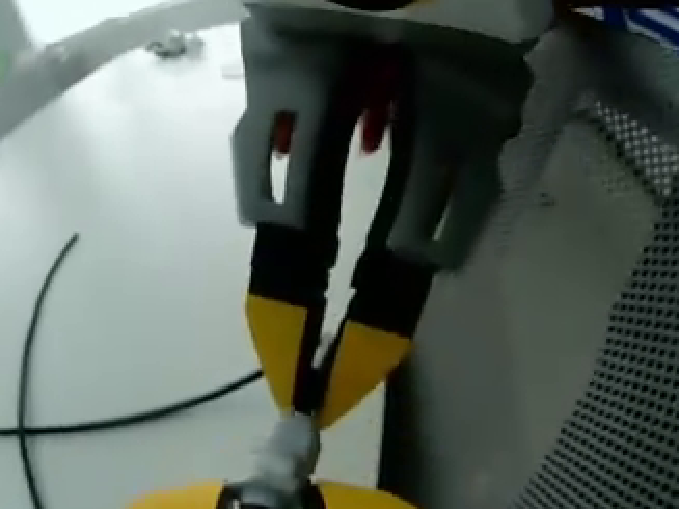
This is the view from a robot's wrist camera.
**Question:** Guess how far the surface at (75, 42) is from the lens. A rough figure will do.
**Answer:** 208 cm

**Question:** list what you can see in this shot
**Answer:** A gripper with yellow-tipped fingers, a pale grey piece at the tips, a black cable, a white surface, a grey perforated mesh and a yellow and black thing at the bottom edge.

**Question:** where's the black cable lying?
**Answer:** It's on the white surface, to the left of the gripper fingers.

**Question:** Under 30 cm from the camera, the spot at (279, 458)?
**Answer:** Yes

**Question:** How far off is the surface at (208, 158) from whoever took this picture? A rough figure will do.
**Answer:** 59 cm

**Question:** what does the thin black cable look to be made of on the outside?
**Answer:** Black plastic or rubber

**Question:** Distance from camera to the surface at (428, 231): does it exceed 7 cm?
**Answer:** Yes

